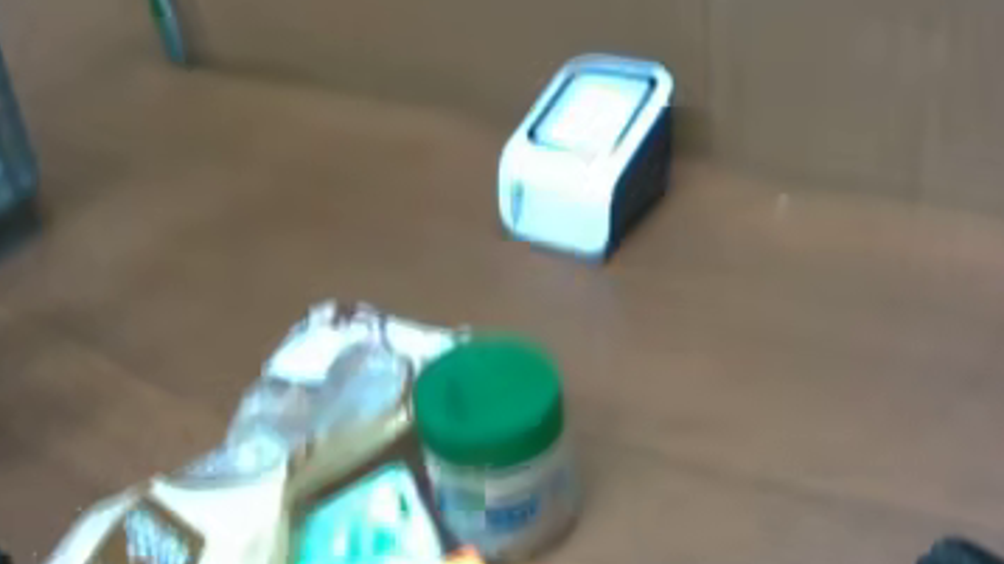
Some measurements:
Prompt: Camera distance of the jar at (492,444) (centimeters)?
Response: roughly 37.8 centimeters

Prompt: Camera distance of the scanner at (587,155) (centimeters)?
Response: roughly 59.7 centimeters

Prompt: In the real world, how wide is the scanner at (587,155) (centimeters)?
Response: roughly 11.3 centimeters

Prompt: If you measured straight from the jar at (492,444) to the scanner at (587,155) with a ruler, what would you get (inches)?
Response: roughly 10.6 inches

